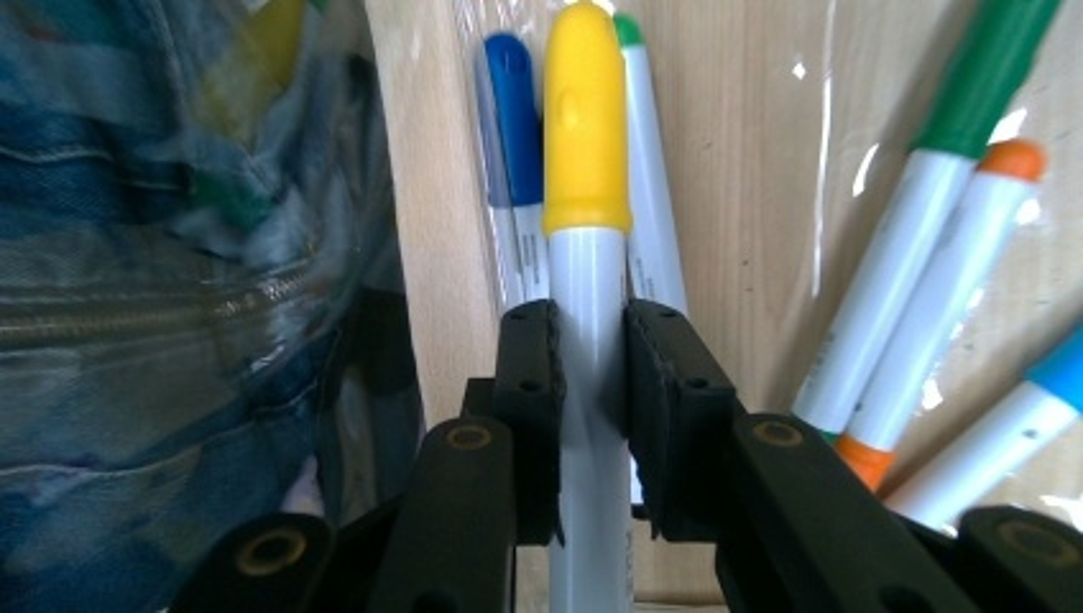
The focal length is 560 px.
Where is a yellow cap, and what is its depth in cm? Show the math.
Position in the image: (588, 141)
Opposite edges: (545, 119), (624, 117)
Size in pixels = sqrt((624 - 545)^2 + (119 - 117)^2) = 79 px
Actual size: about 1.6 cm
Depth = focal length * actual size / size in pixels = 560 * 1.6 / 79 = 11.3 cm
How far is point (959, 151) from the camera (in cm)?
13.8
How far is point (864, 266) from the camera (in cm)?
15.5
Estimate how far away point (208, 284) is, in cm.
22.0
